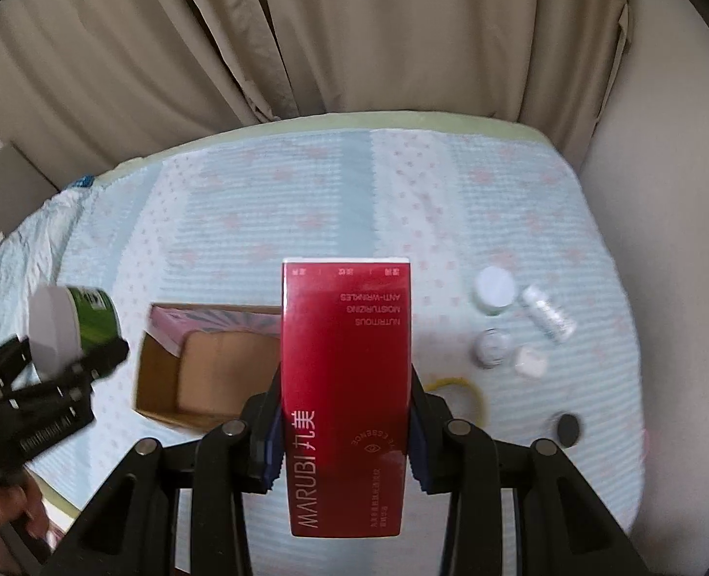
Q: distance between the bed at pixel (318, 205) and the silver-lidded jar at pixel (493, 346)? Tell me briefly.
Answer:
Close to 38.4 cm.
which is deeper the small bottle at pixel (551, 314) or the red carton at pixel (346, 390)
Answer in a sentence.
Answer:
The small bottle, it's more distant.
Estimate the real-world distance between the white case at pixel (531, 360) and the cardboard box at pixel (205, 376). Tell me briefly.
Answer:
Approximately 49.7 cm.
